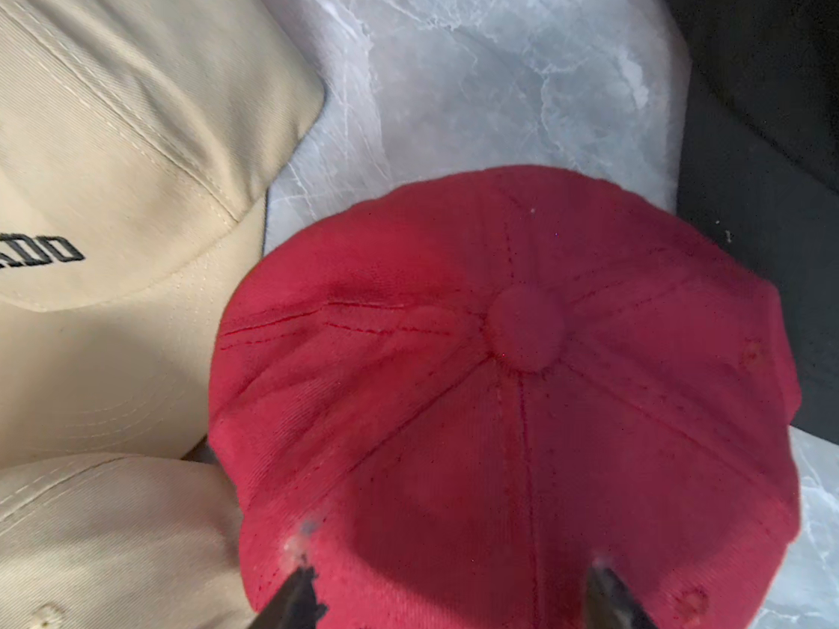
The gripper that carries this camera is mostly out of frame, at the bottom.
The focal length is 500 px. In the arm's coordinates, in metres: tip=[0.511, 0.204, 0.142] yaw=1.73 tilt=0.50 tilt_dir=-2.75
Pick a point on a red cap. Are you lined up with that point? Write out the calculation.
Red cap: at (508, 395)
Where the gripper would land: (457, 582)
Gap right in the picture ≈ 0.010 m
Gap up in the picture ≈ 0.035 m
Picture right, in the arm's axes = (cos(yaw), sin(yaw)) = (cos(1.73), sin(1.73)) = (-0.159, 0.987)
Picture up, in the arm's axes = (-sin(yaw), cos(yaw)) = (-0.987, -0.159)
Move = gap right · picture right + gap up · picture up = 0.010 · (-0.159, 0.987) + 0.035 · (-0.987, -0.159) = (-0.036, 0.004) m
New position = tip + move = (0.511, 0.204) + (-0.036, 0.004) = (0.475, 0.208) m
Length of the move = √((-0.036)² + 0.004²) = 0.036 m
Lined up (within 0.02 m)? 0.036 ≥ 0.02, so no
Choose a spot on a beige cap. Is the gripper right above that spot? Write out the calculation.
Beige cap: at (29, 84)
Where the gripper would land: (457, 582)
Gap right in the picture ≈ -0.142 m
Gap up in the picture ≈ 0.119 m
Picture right, in the arm's axes = (cos(yaw), sin(yaw)) = (cos(1.73), sin(1.73)) = (-0.159, 0.987)
Picture up, in the arm's axes = (-sin(yaw), cos(yaw)) = (-0.987, -0.159)
Move = gap right · picture right + gap up · picture up = -0.142 · (-0.159, 0.987) + 0.119 · (-0.987, -0.159) = (-0.095, -0.159) m
New position = tip + move = (0.511, 0.204) + (-0.095, -0.159) = (0.416, 0.045) m
Length of the move = √((-0.095)² + (-0.159)²) = 0.185 m
Lined up (within 0.02 m)? 0.185 ≥ 0.02, so no
